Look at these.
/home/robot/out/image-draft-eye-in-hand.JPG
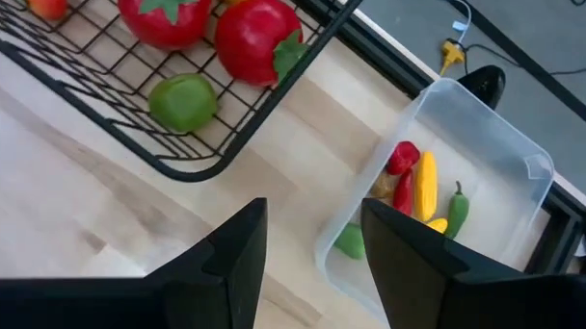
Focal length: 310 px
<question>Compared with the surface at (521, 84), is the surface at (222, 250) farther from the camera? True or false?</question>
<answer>False</answer>
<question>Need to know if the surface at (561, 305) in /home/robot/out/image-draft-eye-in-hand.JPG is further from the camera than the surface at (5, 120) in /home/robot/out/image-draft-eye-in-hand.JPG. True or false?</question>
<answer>False</answer>
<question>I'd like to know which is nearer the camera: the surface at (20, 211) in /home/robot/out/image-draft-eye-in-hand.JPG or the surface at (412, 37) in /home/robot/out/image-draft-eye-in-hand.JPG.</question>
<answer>The surface at (20, 211) in /home/robot/out/image-draft-eye-in-hand.JPG</answer>
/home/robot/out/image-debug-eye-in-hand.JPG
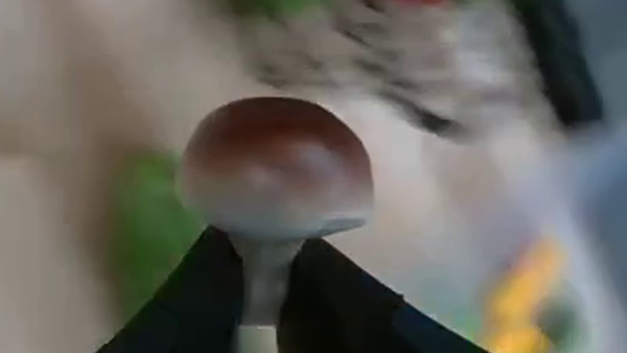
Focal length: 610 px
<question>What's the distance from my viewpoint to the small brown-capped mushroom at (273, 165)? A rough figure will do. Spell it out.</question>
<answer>Eight centimetres</answer>
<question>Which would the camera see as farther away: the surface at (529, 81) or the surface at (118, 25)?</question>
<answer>The surface at (529, 81)</answer>
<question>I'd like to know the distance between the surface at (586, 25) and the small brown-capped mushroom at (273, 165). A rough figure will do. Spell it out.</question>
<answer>Thirty-five centimetres</answer>
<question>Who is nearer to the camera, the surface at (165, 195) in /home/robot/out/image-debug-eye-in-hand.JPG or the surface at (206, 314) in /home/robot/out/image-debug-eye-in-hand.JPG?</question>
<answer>The surface at (206, 314) in /home/robot/out/image-debug-eye-in-hand.JPG</answer>
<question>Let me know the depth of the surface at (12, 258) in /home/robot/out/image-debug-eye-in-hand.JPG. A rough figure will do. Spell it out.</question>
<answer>Twenty-two centimetres</answer>
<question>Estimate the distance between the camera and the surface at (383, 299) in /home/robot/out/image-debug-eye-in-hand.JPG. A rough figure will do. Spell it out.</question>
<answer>Eight centimetres</answer>
